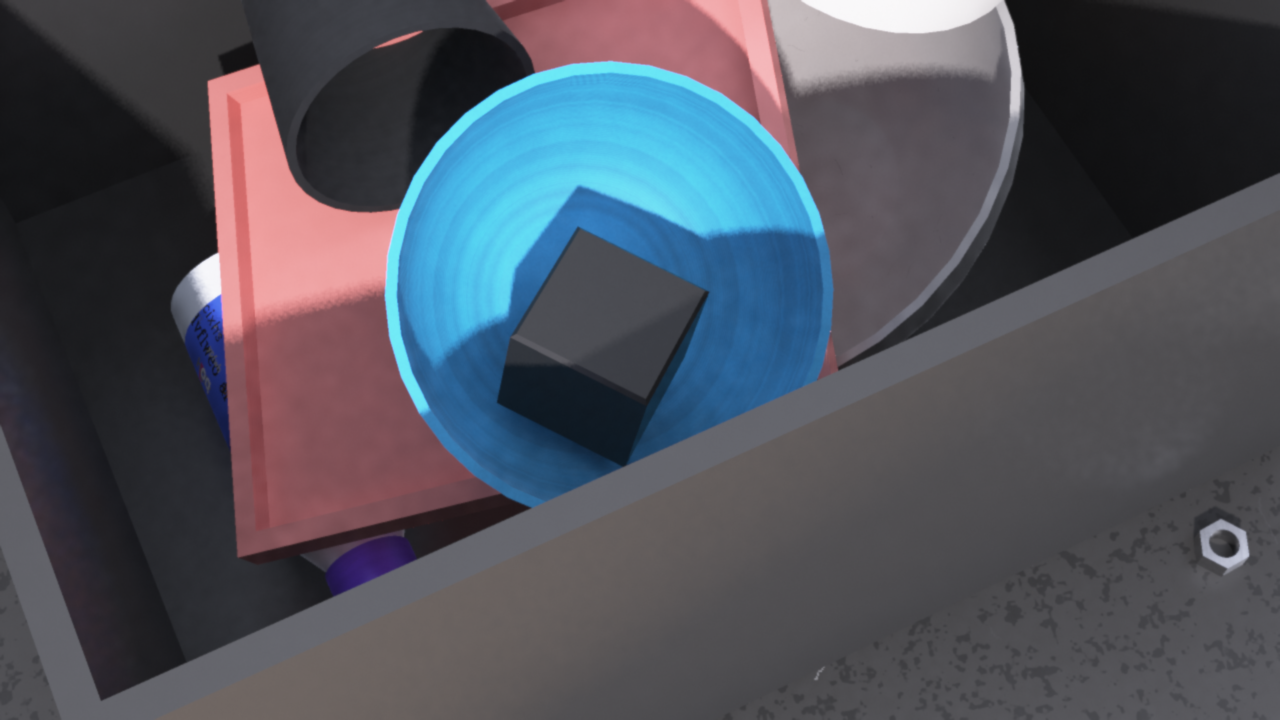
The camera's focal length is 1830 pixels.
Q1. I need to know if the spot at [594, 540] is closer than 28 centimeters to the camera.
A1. No

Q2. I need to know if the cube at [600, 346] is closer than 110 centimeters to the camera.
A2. Yes

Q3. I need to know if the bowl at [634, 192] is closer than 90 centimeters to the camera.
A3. Yes

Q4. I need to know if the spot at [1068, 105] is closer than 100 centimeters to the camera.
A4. Yes

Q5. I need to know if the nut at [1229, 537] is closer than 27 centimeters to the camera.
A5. No

